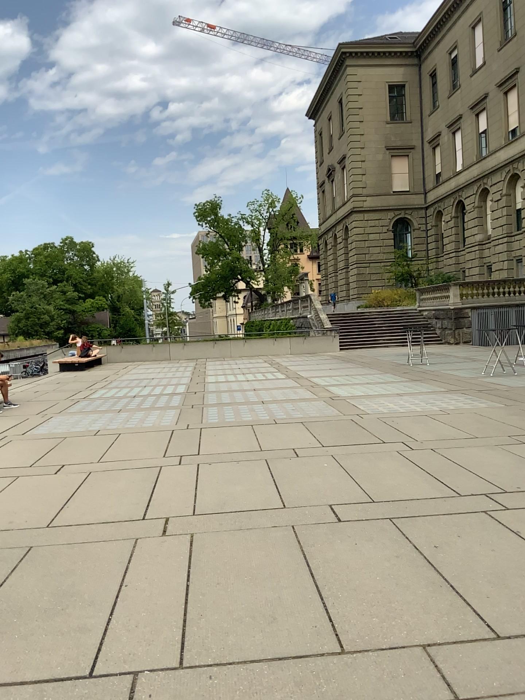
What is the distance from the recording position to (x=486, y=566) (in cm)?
348

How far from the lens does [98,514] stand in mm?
4656

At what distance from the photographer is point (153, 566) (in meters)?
3.66

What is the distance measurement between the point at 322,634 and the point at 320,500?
198 cm

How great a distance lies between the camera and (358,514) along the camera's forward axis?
446cm

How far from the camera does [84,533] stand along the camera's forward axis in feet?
14.0

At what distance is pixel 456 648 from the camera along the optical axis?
2658 millimetres

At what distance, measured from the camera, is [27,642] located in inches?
113

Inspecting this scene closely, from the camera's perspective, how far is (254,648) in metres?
2.72

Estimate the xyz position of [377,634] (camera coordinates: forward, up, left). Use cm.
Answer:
(279, -137, -55)

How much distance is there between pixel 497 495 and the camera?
15.7 ft

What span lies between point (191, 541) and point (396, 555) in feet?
4.54

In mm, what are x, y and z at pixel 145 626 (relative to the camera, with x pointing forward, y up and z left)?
(2953, -1411, 602)

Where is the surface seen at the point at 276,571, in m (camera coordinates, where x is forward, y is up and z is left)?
(3.51, -1.35, -0.08)
